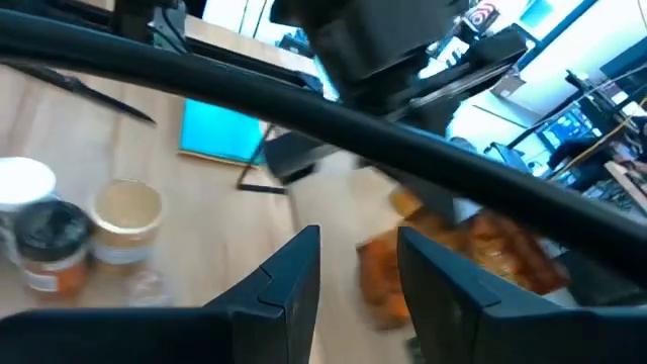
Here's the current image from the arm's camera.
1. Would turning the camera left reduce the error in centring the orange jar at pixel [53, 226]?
Yes.
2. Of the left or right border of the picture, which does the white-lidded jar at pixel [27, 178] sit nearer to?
Left.
